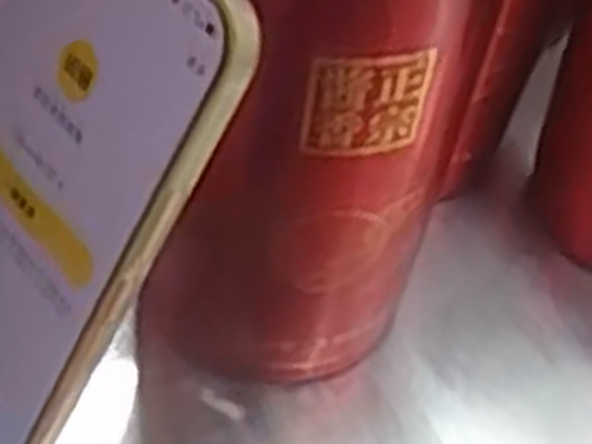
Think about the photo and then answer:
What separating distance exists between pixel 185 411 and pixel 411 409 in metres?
0.064

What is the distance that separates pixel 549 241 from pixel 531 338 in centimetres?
4.1

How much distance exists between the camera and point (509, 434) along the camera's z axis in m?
0.358

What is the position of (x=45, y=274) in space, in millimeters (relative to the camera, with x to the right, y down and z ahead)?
(-58, 12, 286)

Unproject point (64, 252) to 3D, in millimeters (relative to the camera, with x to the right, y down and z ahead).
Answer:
(-53, 7, 283)

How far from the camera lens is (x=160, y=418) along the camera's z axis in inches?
13.96

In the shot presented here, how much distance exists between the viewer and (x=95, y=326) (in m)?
0.279

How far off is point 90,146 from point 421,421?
0.445ft

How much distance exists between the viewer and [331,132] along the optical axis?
0.284 m

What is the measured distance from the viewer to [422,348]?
0.377 meters

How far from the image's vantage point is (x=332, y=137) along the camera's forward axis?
28.6 centimetres

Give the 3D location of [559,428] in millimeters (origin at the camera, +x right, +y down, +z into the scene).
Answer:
(73, 58, 362)

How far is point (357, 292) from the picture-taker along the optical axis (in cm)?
33.6

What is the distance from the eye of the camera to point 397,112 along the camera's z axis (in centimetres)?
28.3

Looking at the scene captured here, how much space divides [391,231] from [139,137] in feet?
0.268

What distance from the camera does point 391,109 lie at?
0.281 metres

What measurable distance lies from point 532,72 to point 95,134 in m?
0.172

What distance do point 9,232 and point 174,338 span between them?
77 mm
